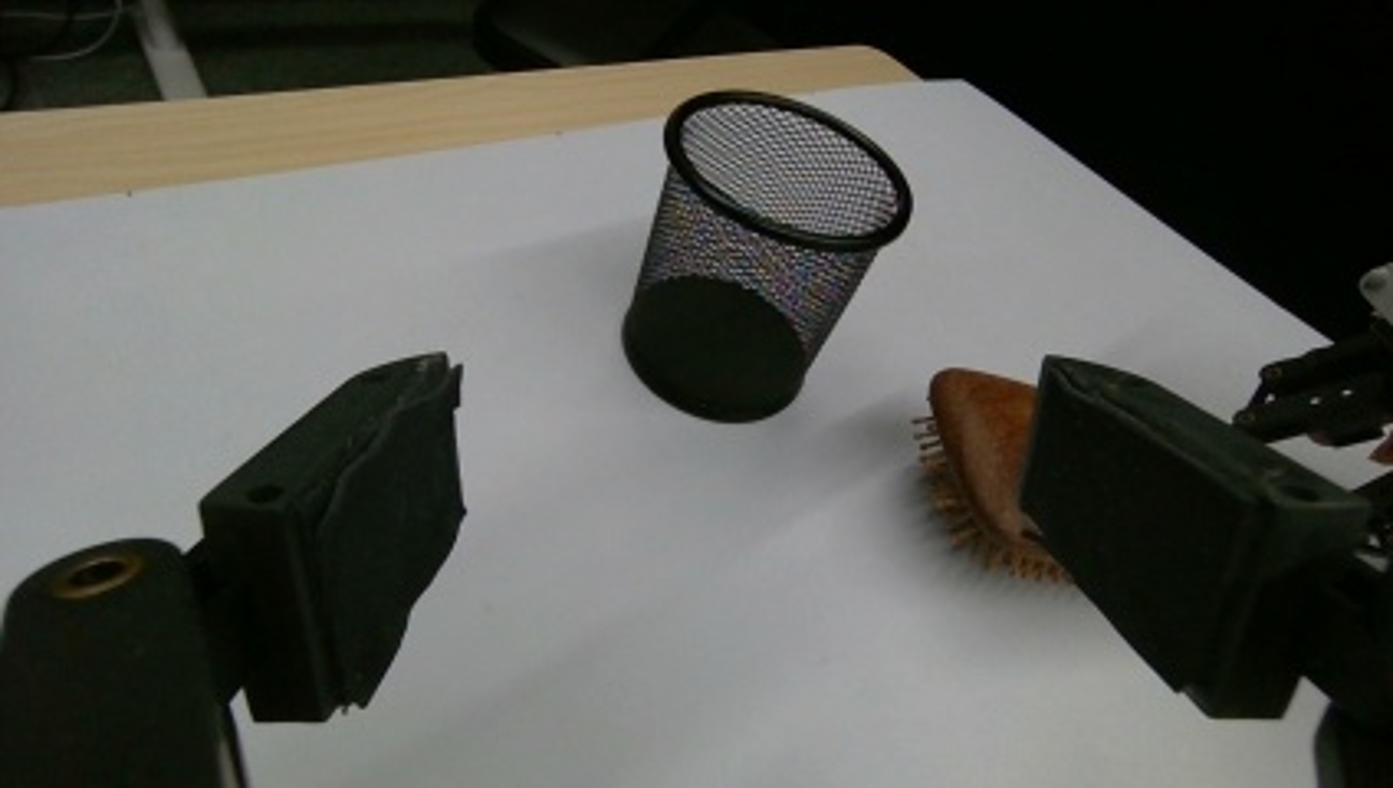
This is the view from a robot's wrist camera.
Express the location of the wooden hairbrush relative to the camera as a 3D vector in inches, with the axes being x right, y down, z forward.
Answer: [4.2, 0.5, 10.7]
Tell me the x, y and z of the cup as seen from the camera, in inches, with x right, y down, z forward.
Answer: [1.0, -1.6, 9.2]
